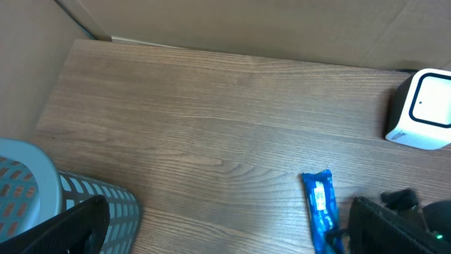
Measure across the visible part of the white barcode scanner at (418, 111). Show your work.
Actual size ≈ 13.9 cm
Edge pixels: (418, 72), (418, 147)
Apparent size = 147 - 72 = 75 px
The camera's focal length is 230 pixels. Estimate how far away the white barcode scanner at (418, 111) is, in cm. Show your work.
Distance = focal length · actual size / apparent size = 230 · 13.9 / 75 = 42.6 cm
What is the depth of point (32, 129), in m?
0.576
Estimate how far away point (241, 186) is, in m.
0.457
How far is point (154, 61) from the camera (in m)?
0.578
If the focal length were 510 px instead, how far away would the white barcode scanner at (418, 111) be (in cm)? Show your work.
Distance = focal length · actual size / apparent size = 510 · 13.9 / 75 = 94.5 cm
